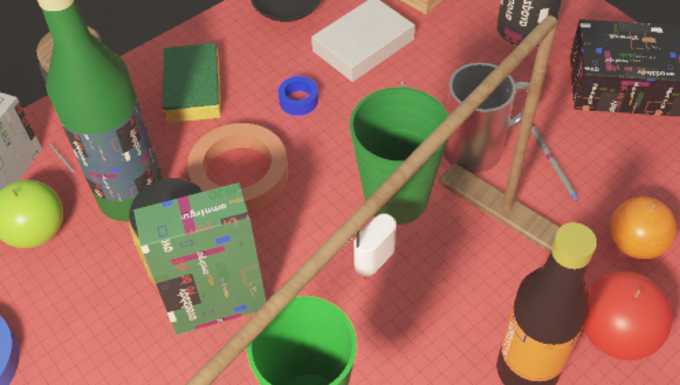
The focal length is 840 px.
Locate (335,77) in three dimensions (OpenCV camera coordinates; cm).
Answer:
(-0.6, -14.3, 103.4)

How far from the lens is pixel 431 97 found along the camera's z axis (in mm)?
650

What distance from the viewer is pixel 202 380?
50.4cm

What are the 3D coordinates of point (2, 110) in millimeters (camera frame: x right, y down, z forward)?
(-358, -87, 893)

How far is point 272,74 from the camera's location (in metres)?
1.039

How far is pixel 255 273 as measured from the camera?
0.790 m

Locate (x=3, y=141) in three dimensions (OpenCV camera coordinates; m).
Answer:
(-0.361, -0.055, 0.905)

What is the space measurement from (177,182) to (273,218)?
132mm

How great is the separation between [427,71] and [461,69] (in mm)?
145

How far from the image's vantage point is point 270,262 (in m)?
0.883

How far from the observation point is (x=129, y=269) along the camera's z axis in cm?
88.3

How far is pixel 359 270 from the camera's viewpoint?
24.46 inches

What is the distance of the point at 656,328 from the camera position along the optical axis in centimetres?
75.8

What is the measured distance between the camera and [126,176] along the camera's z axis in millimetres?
856
